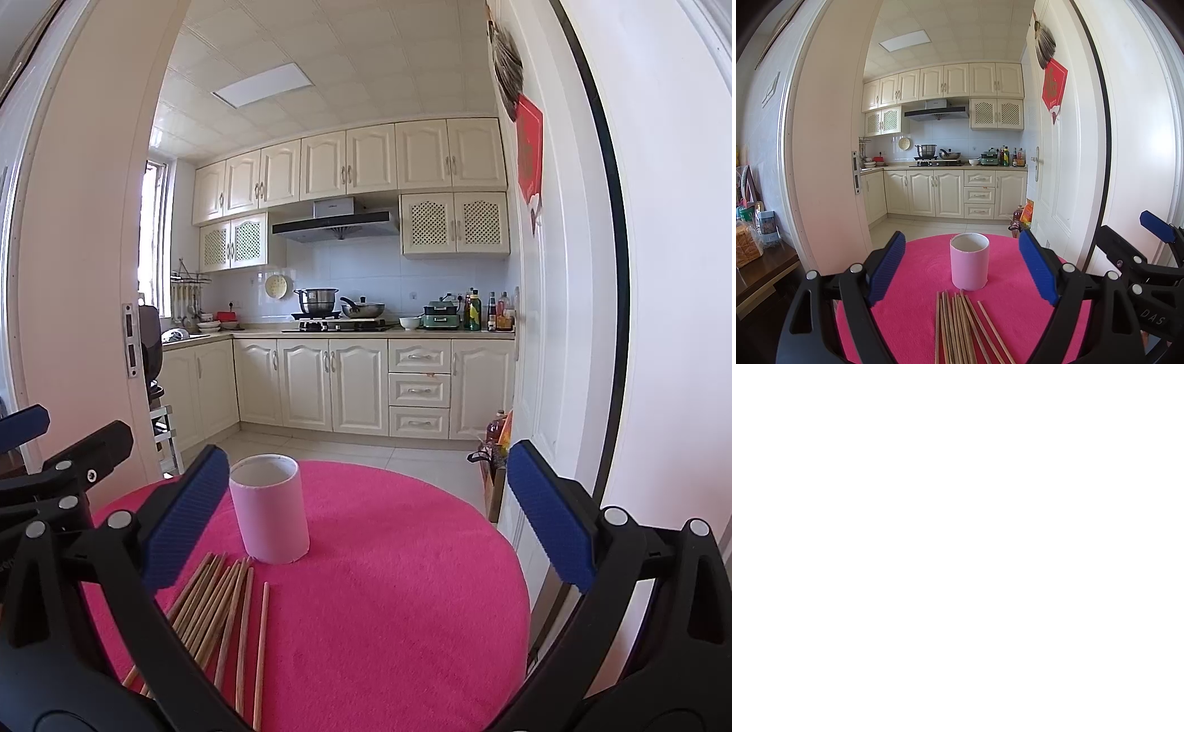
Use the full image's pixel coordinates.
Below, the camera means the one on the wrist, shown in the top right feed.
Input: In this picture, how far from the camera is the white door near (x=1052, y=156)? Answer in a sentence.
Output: From the look of it, the white door near (x=1052, y=156) is 83.1 cm from the camera.
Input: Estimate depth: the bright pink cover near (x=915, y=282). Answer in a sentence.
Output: The camera is separated from the bright pink cover near (x=915, y=282) by 33.9 cm.
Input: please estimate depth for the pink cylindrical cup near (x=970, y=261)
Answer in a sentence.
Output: The distance between the camera and the pink cylindrical cup near (x=970, y=261) comes out to 29.9 cm.
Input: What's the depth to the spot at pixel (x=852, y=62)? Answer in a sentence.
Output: The spot at pixel (x=852, y=62) lies at roughly 35.3 cm from the camera.
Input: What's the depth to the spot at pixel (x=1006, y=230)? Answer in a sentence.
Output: The spot at pixel (x=1006, y=230) appears at a camera distance of 208.1 cm.
